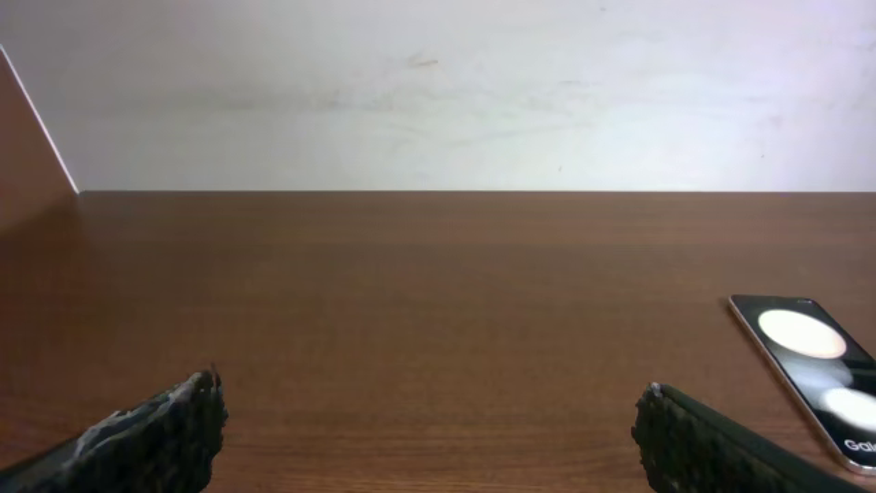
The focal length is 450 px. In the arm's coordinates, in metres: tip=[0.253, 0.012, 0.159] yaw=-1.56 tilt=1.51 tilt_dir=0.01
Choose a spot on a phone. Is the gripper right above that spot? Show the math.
Phone: at (823, 363)
Spot straight below the gripper: below the image
Gap right in the image ≈ 0.278 m
Gap up in the image ≈ 0.174 m
Image right, in the arm's axes = (cos(yaw), sin(yaw)) = (cos(-1.56), sin(-1.56)) = (0.011, -1.000)
Image up, in the arm's axes = (-sin(yaw), cos(yaw)) = (1.000, 0.011)
Move = gap right × image right + gap up × image up = 0.278 × (0.011, -1.000) + 0.174 × (1.000, 0.011) = (0.177, -0.276) m
Goal = tip + move = (0.253, 0.012) + (0.177, -0.276) = (0.430, -0.264) m
Length of the move = √(0.177² + (-0.276)²) = 0.328 m
Lined up (within 0.02 m)? 0.328 ≥ 0.02, so no
